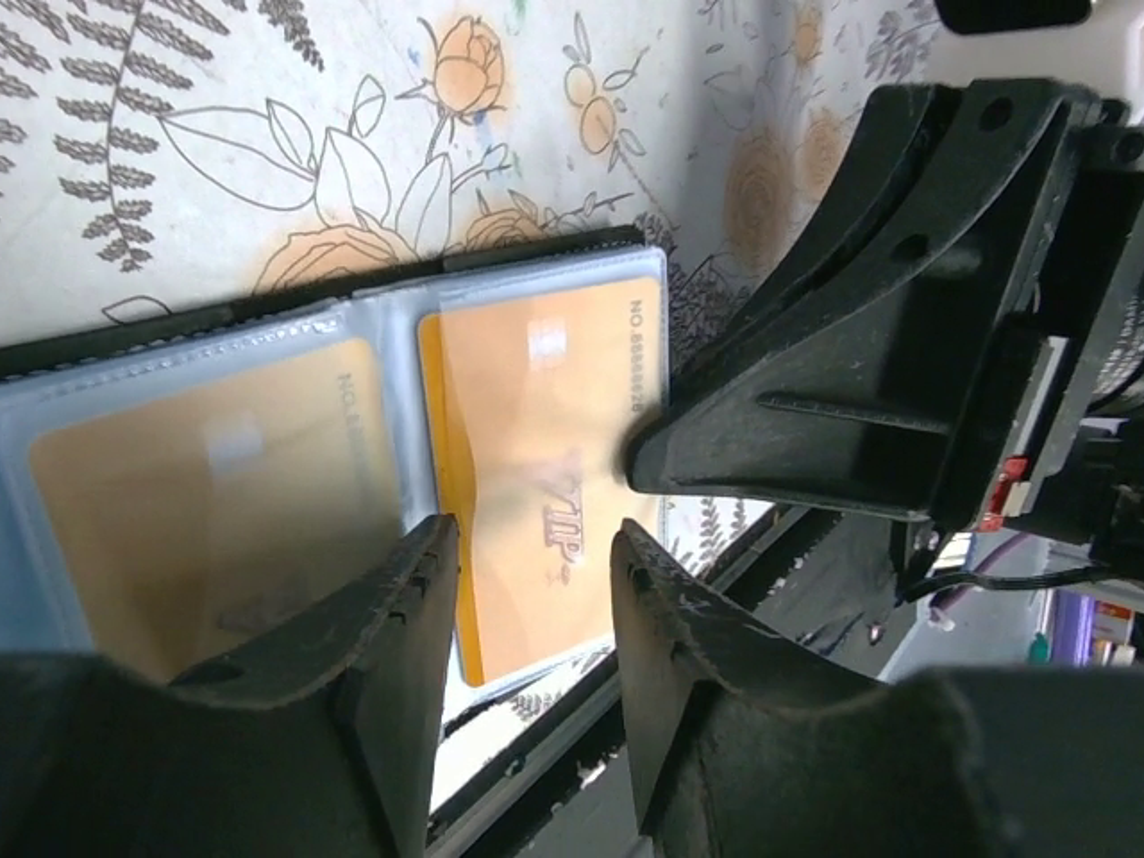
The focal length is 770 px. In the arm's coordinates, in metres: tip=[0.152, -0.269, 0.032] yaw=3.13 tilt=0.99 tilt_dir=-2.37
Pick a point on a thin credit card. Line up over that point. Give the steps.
Thin credit card: pixel (540, 365)
Going straight down, the gripper lands at: (480, 516)
Error right in the image ≈ 0.014 m
Error up in the image ≈ 0.030 m
Image right, in the arm's axes = (cos(yaw), sin(yaw)) = (cos(3.13), sin(3.13)) = (-1.000, 0.012)
Image up, in the arm's axes = (-sin(yaw), cos(yaw)) = (-0.012, -1.000)
Move = error right * image right + error up * image up = 0.014 * (-1.000, 0.012) + 0.030 * (-0.012, -1.000) = (-0.014, -0.030) m
Target = tip + move = (0.152, -0.269) + (-0.014, -0.030) = (0.138, -0.299) m
Length of the move = sqrt((-0.014)^2 + (-0.030)^2) = 0.033 m
Already lined up (within 0.02 m)? 0.033 >= 0.02, so no
